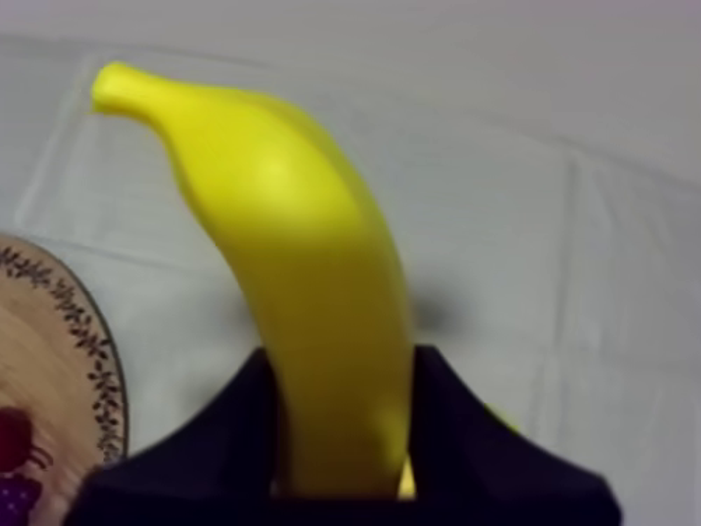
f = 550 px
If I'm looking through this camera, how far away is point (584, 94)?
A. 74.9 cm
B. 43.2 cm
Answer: B.
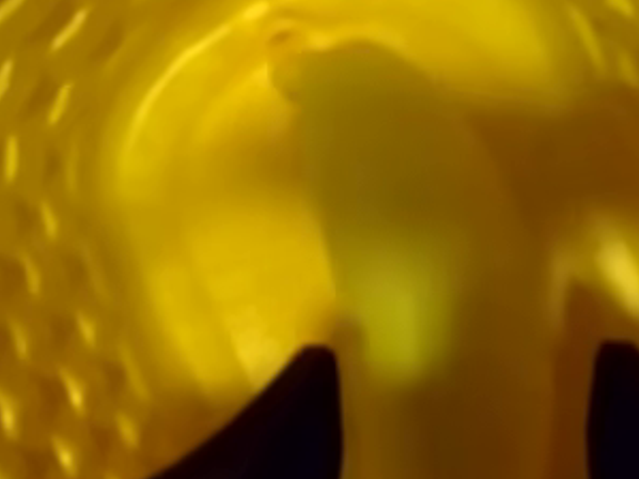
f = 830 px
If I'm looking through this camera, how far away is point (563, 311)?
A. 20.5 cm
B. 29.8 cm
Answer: A.
